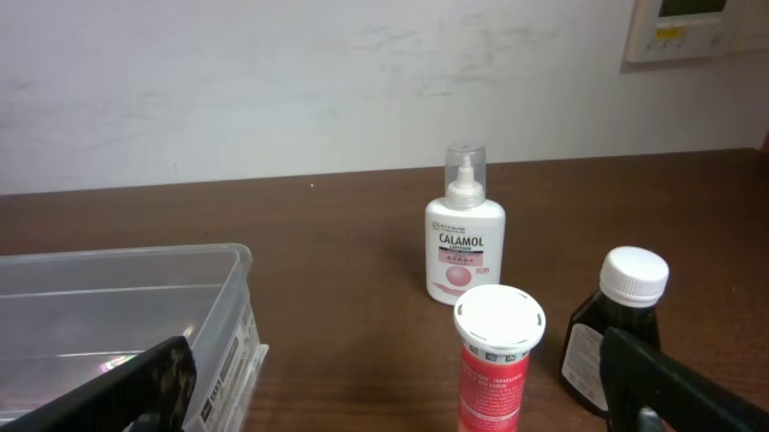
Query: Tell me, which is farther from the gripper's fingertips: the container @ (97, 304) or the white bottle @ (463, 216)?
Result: container
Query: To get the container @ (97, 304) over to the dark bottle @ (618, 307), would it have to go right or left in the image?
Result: right
